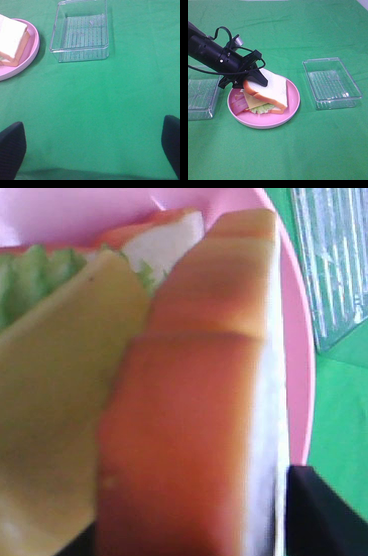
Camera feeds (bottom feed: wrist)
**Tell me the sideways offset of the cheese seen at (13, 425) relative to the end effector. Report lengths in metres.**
0.050 m left.

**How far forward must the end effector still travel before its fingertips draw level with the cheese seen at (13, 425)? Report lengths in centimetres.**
Approximately 0.8 cm.

